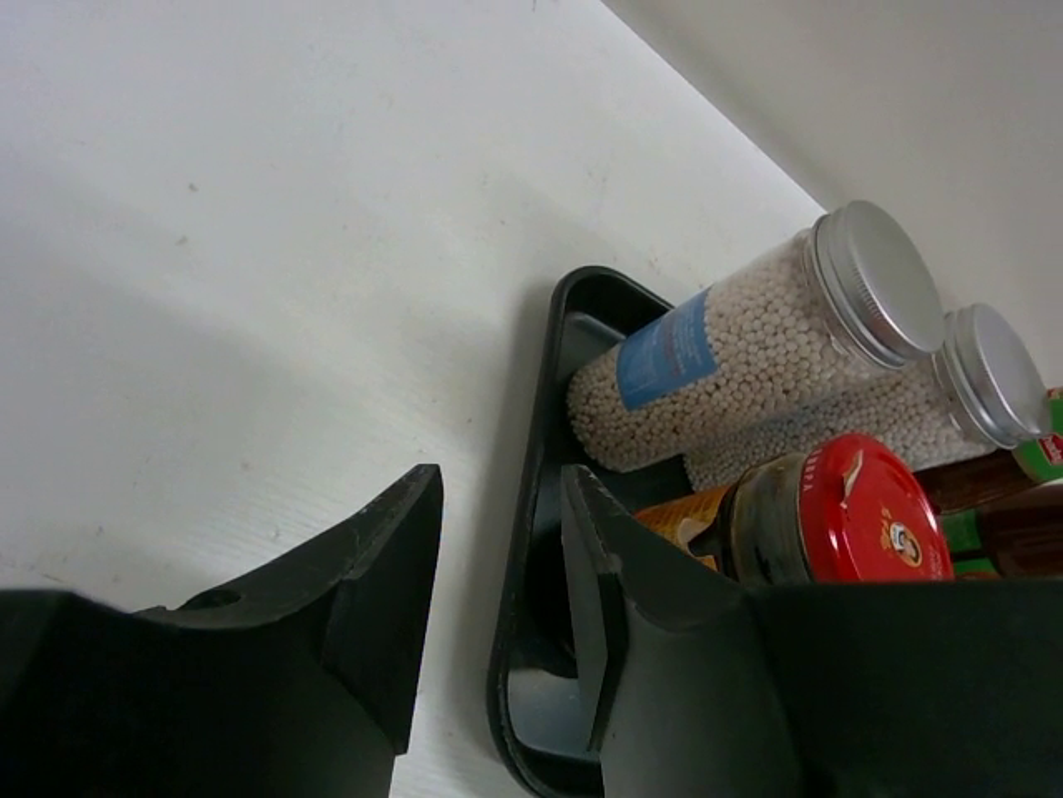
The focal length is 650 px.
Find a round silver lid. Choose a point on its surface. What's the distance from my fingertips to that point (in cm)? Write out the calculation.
Where the fingertips would meet: at (498, 480), depth ≈ 14.9 cm
Round silver lid: at (881, 290), depth ≈ 20.2 cm
Ahead = object depth - fingertip depth = 20.2 - 14.9 = 5.3 cm
Right of the fingertips ≈ 11.9 cm
Down from the fingertips ≈ -5.4 cm
Straight-line distance = sqrt(ahead^2 + right^2 + down^2) = sqrt(5.3^2 + 11.9^2 + (-5.4)^2) = 14.1 cm
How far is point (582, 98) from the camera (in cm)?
41.5
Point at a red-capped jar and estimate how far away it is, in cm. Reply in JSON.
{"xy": [836, 514], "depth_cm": 17.0}
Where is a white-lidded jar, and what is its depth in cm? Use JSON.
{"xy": [832, 311], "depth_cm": 20.6}
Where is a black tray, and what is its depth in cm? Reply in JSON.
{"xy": [595, 308], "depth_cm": 34.2}
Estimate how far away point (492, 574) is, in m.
0.262
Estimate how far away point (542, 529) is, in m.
0.280
